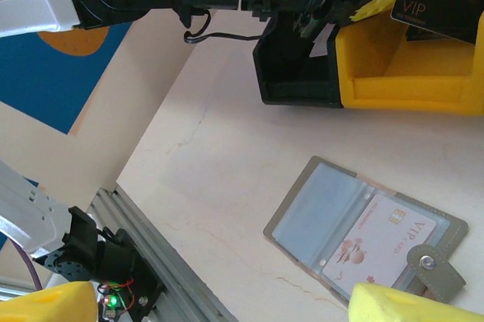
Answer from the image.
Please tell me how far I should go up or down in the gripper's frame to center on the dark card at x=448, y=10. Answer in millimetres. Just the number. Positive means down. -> -81
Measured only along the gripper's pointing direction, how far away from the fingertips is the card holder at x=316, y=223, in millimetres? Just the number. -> 198
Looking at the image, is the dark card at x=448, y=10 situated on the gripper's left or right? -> right
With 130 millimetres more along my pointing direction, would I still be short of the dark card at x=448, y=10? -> yes
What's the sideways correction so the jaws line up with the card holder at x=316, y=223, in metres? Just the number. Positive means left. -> -0.09
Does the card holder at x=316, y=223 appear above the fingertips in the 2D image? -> yes
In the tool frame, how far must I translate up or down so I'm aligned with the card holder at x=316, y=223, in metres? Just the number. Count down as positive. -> 0.11
